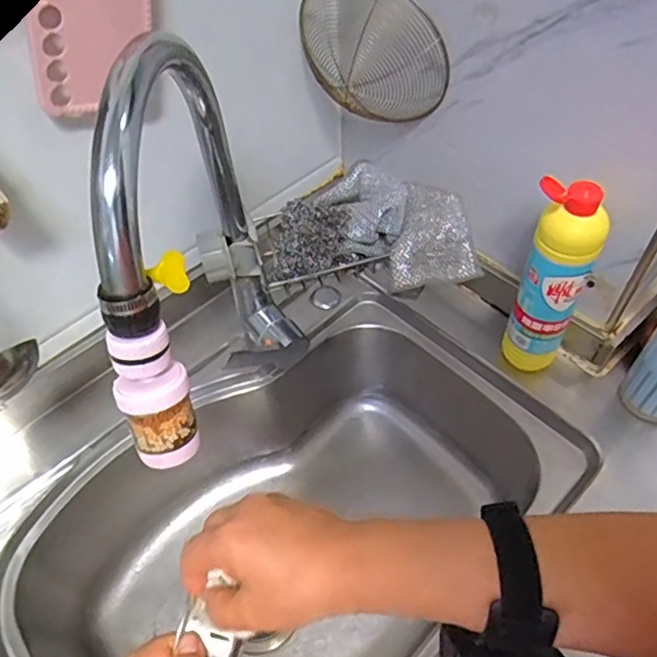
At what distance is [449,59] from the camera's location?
1.833 feet

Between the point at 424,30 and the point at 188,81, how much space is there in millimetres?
241

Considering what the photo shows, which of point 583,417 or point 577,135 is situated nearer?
point 577,135

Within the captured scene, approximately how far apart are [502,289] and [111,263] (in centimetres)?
51.5

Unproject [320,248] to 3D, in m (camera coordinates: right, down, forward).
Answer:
(-0.007, -0.076, 0.553)

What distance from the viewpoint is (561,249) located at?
506mm

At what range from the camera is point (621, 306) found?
1.915 ft

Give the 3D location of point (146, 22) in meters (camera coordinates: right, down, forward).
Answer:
(-0.146, -0.245, 0.464)

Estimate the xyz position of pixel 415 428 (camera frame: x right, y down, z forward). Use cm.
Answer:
(12.1, 14.0, 80.9)

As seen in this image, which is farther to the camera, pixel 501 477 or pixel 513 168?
pixel 501 477

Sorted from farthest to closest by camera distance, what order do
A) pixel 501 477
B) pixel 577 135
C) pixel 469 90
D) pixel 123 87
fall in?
pixel 501 477 → pixel 469 90 → pixel 577 135 → pixel 123 87

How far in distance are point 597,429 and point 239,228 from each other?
424 millimetres

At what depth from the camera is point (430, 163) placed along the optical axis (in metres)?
0.672

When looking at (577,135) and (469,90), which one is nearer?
(577,135)

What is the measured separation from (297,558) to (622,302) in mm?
428

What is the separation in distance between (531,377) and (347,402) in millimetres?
276

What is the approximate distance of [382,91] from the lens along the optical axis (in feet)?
1.901

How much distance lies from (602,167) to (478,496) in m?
0.430

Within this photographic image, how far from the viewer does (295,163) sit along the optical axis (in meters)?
0.754

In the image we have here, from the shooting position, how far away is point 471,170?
2.088 feet

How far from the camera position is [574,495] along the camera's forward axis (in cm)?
59.2

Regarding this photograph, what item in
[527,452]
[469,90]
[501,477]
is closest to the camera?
[469,90]

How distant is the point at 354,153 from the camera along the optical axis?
769 millimetres
